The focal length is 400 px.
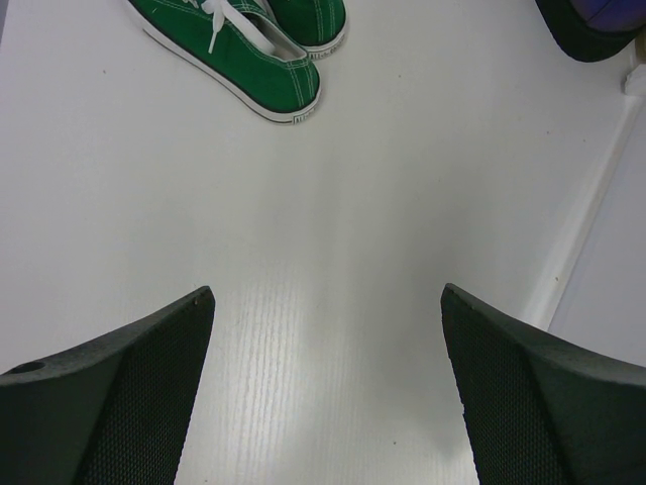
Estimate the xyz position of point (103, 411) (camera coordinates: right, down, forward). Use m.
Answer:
(-0.045, 0.033, 0.077)

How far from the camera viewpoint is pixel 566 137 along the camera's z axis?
368mm

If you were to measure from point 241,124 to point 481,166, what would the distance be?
0.740ft

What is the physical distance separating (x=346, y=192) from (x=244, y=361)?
0.563ft

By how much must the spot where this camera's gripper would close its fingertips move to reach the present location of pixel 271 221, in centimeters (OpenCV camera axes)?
(-5.0, -3.8, 20.4)

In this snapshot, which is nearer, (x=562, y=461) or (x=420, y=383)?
(x=562, y=461)

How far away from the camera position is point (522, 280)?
348 mm

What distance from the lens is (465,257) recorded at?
350 mm

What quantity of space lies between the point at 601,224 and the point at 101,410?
0.407 metres

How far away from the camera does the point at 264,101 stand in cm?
34.5

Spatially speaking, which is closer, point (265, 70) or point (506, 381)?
point (506, 381)

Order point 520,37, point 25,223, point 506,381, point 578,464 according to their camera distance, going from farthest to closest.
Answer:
point 520,37 > point 25,223 > point 506,381 > point 578,464

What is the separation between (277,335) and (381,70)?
26.5 centimetres

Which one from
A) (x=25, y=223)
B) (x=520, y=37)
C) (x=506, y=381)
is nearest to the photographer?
(x=506, y=381)

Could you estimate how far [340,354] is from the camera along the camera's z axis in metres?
0.337

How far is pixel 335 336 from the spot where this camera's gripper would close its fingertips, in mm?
199

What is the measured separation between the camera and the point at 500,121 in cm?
36.9

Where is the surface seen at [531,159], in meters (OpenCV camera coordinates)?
(0.188, -0.079, 0.364)

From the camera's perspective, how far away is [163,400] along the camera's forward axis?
104 millimetres

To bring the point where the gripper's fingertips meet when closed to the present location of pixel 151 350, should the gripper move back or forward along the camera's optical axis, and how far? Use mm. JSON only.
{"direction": "back", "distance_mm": 51}

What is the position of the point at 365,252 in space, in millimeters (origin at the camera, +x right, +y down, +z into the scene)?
(33, 7, 350)

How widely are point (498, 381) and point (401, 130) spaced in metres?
0.304

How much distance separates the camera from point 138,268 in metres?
0.346

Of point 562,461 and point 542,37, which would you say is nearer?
point 562,461

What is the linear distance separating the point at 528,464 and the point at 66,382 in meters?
0.092

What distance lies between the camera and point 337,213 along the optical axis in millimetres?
355

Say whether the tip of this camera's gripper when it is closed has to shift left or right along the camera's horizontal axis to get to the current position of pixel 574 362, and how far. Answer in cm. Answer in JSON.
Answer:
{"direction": "right", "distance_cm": 5.0}
